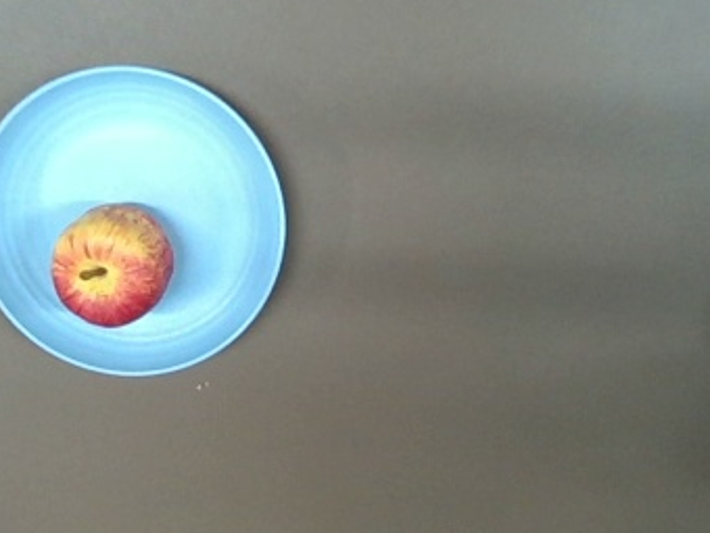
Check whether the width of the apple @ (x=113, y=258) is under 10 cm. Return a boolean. true
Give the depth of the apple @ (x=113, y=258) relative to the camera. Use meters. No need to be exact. 0.47 m
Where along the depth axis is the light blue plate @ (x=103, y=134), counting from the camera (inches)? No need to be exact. 20 in
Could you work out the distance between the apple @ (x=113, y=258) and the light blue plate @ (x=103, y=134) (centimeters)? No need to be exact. 9 cm
